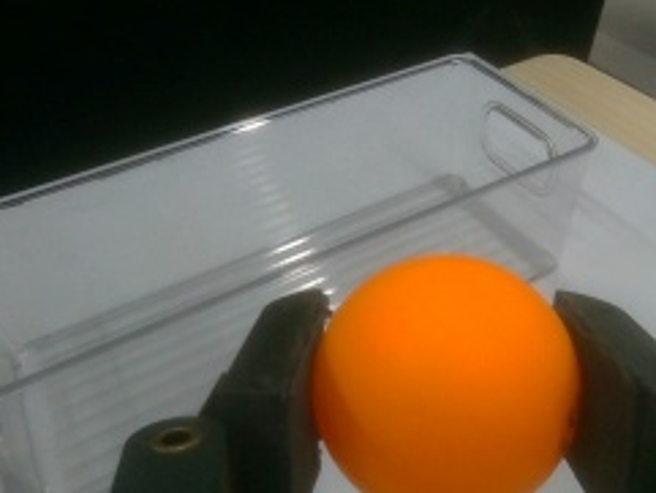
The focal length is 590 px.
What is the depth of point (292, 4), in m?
1.137
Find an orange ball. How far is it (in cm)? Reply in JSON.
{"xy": [445, 390], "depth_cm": 7.3}
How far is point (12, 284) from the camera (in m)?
0.249
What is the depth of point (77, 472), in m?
0.217
